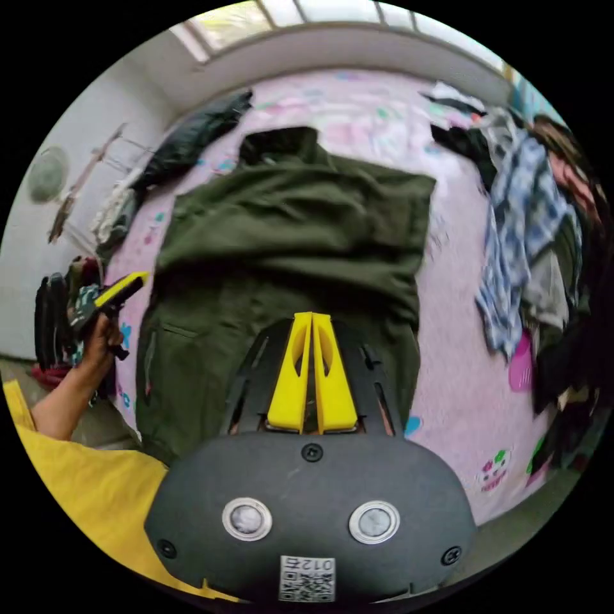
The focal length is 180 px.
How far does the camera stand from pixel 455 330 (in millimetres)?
196

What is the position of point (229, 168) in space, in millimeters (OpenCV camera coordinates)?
(-191, -347, 322)

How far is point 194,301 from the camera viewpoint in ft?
0.851

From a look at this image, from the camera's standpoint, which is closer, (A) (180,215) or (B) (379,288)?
(B) (379,288)

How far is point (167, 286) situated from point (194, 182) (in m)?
0.312

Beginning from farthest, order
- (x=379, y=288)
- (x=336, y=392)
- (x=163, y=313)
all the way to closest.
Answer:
(x=163, y=313) → (x=379, y=288) → (x=336, y=392)

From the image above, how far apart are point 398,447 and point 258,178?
0.335 metres

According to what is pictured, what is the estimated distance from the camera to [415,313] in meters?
0.184

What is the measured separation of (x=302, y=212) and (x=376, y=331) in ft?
0.587

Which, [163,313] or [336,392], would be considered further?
[163,313]

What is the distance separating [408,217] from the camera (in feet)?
0.619

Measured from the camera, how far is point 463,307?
0.646ft

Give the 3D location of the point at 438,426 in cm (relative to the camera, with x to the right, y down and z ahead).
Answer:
(17.9, 15.7, 17.9)

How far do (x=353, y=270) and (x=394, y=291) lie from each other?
0.169 ft

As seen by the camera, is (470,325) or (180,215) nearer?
(470,325)

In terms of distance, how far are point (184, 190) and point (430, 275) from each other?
0.600 m

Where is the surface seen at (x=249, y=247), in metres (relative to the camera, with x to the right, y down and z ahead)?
(-0.078, -0.085, 0.216)

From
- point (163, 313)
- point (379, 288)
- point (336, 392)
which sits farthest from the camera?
point (163, 313)

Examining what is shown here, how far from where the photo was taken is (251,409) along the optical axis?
60 millimetres

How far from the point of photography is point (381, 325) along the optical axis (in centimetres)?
19.5

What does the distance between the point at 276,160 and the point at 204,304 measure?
27.6 cm

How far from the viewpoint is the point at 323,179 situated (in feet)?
0.693

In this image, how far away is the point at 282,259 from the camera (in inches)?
8.37
